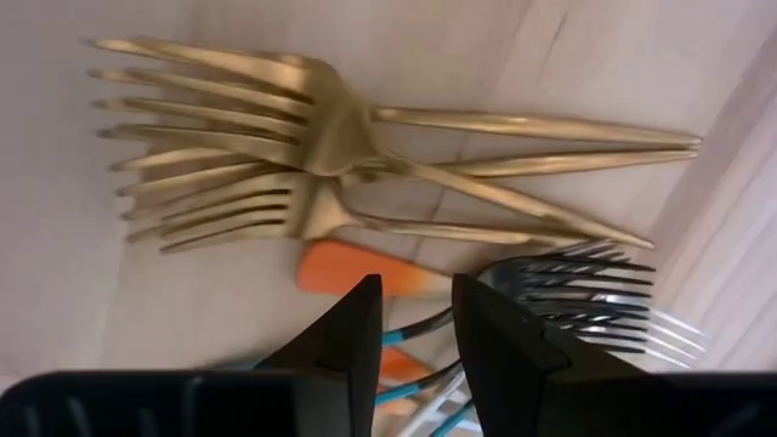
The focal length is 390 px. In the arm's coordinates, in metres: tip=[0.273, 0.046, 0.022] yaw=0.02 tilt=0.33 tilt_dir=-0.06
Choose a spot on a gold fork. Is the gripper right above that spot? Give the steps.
Gold fork: pixel (287, 205)
Spot straight below the gripper: (383, 237)
Error right in the image ≈ -0.033 m
Error up in the image ≈ 0.018 m
Image right, in the arm's axes = (cos(yaw), sin(yaw)) = (cos(0.02), sin(0.02)) = (1.000, 0.020)
Image up, in the arm's axes = (-sin(yaw), cos(yaw)) = (-0.020, 1.000)
Move = error right × image right + error up × image up = -0.033 × (1.000, 0.020) + 0.018 × (-0.020, 1.000) = (-0.033, 0.017) m
Target = tip + move = (0.273, 0.046) + (-0.033, 0.017) = (0.240, 0.063) m
Length of the move = √((-0.033)² + 0.017²) = 0.037 m
Lined up (within 0.02 m)? 0.037 ≥ 0.02, so no
